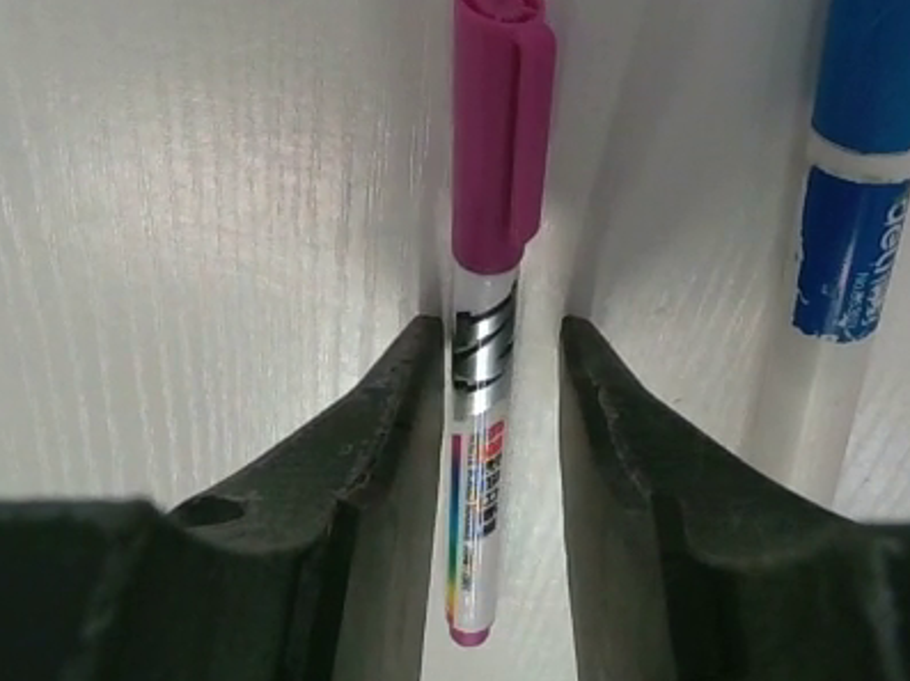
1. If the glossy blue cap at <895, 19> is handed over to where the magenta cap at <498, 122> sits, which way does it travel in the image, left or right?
Left.
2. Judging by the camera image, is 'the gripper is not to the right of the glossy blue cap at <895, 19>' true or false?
True.
